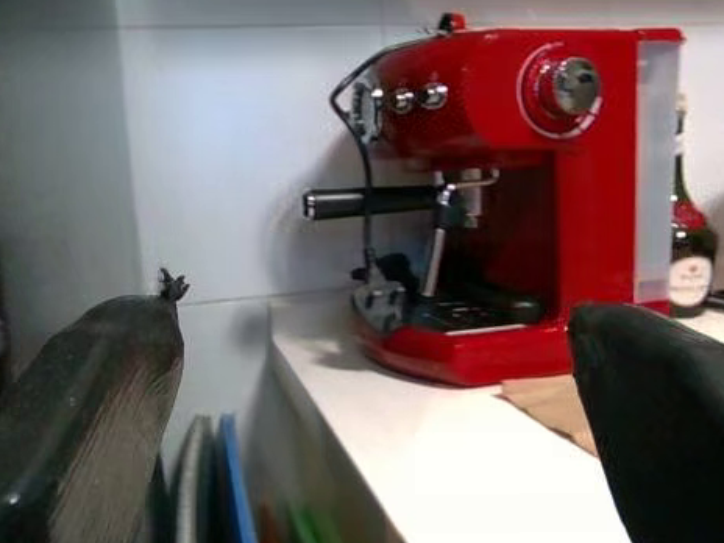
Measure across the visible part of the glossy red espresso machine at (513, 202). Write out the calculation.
True size ≈ 30.3 cm
Edge pixels: (310, 191), (668, 211)
Size in pixels = √((668 - 310)² + (211 - 191)²) = 359 px
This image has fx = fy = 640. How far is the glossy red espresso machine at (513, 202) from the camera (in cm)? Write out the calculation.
Distance = focal length · true size / size in pixels = 640 · 30.3 / 359 = 54.0 cm
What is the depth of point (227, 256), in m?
0.67
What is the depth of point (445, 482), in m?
0.35
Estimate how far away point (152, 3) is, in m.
0.63
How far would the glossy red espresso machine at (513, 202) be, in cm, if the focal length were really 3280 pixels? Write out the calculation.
Distance = focal length · true size / size in pixels = 3280 · 30.3 / 359 = 276.8 cm
